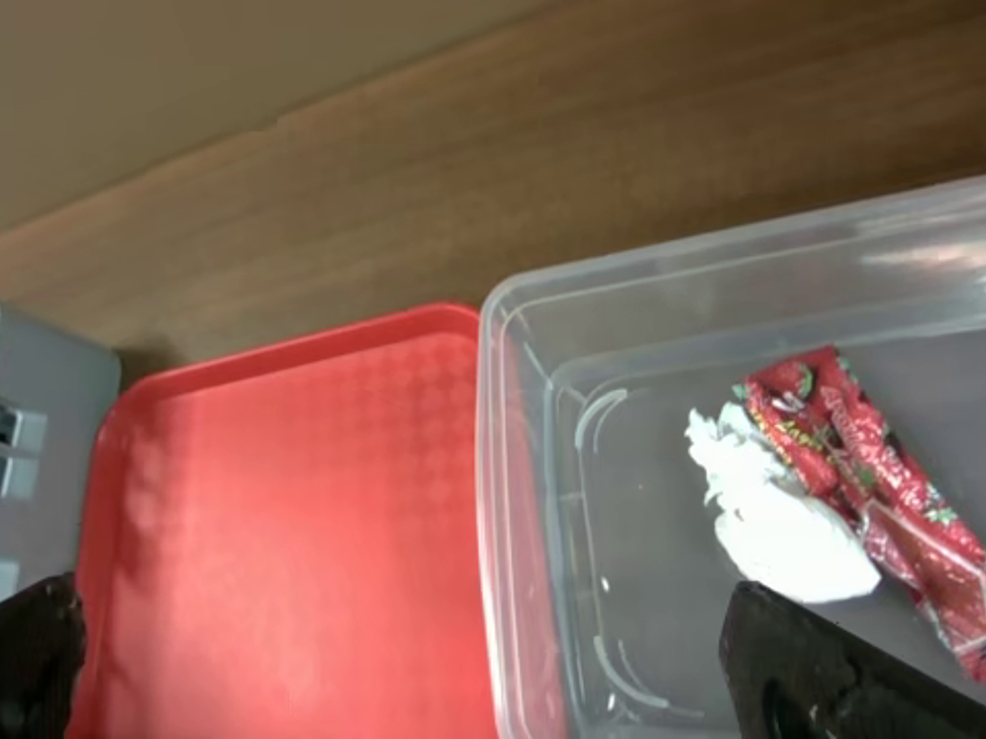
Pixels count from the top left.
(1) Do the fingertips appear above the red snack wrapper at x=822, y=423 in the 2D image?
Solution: No
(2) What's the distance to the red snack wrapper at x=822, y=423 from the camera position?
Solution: 27.9 centimetres
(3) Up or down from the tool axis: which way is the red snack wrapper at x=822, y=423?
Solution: Down
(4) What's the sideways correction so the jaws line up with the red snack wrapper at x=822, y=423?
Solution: Right: 17.6 centimetres
